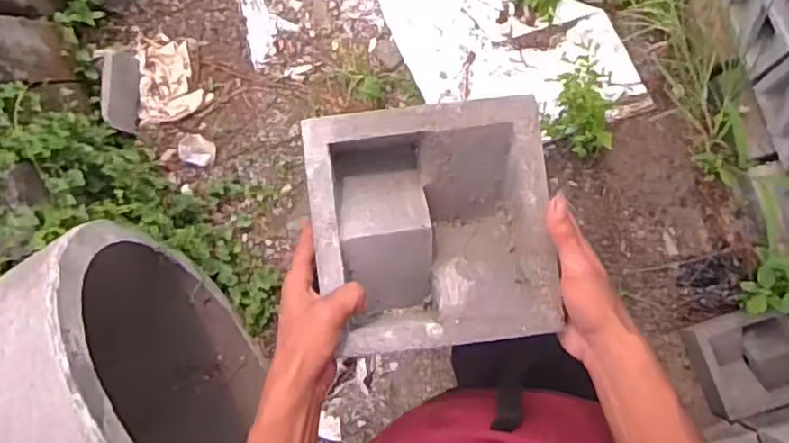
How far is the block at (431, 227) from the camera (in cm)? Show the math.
Endpoints: (423, 104), (451, 346)
True span ≈ 21.1 cm
Span in pixels = sqrt((451 - 423)^2 + (346 - 104)^2) = 244 px
Focal length ≈ 630 px
Distance = focal length * true span / span in pixels = 630 * 21.1 / 244 = 54.5 cm
